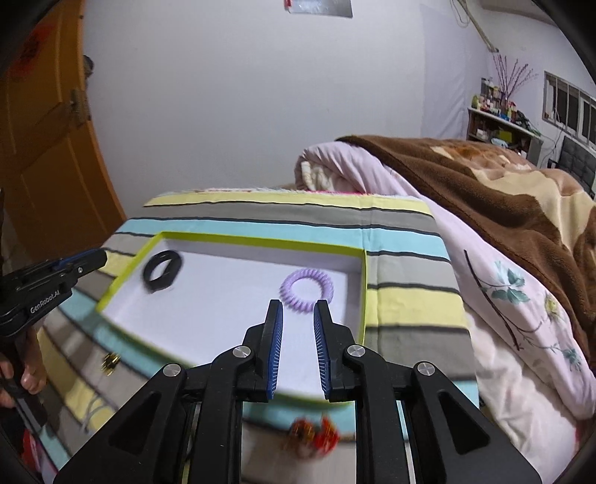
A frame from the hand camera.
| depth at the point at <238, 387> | 63 millimetres |
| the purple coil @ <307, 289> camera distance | 233 millimetres |
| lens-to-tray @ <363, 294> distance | 194 millimetres |
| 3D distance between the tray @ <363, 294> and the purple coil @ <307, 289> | 61 millimetres |
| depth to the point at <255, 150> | 1213 millimetres |
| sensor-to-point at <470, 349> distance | 156 millimetres |
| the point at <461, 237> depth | 328 millimetres |
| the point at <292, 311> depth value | 215 millimetres |
